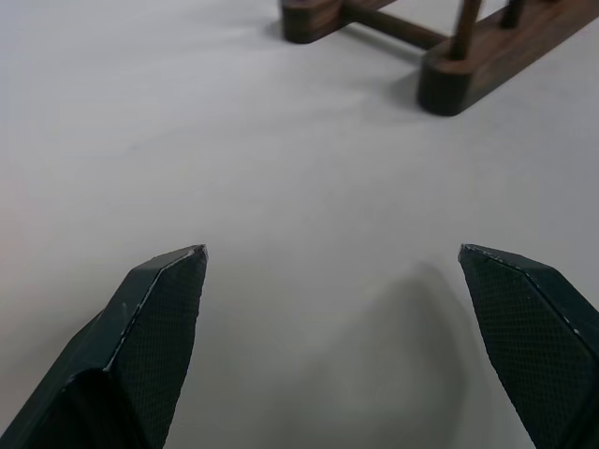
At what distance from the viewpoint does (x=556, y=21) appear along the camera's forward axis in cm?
18.9

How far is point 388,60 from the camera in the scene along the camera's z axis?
0.200 m

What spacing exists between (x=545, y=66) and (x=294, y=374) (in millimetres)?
205

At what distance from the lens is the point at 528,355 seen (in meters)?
0.072

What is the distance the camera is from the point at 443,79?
164mm

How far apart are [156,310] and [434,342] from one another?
0.074m

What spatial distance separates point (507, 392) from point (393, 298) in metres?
0.039

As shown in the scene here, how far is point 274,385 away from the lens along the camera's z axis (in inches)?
3.82

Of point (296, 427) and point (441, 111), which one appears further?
point (441, 111)

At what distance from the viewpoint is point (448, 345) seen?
101 millimetres

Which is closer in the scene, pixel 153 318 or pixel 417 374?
pixel 153 318

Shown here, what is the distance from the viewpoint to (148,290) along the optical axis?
0.069 meters

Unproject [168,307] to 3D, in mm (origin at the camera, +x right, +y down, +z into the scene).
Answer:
(-27, 17, 75)

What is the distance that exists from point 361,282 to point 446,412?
0.041 m

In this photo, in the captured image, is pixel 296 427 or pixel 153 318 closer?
pixel 153 318

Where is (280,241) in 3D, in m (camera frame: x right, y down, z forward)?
(-0.007, 0.005, 0.125)

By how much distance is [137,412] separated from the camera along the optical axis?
0.200 ft

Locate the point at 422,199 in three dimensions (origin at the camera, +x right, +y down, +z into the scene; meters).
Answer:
(0.045, -0.010, 0.135)

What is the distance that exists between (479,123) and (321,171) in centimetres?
7.9

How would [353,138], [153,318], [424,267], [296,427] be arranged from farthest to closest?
[353,138]
[424,267]
[296,427]
[153,318]

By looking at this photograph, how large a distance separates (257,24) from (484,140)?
0.534 feet

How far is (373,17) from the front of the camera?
0.691 feet

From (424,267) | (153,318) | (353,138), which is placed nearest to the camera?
(153,318)
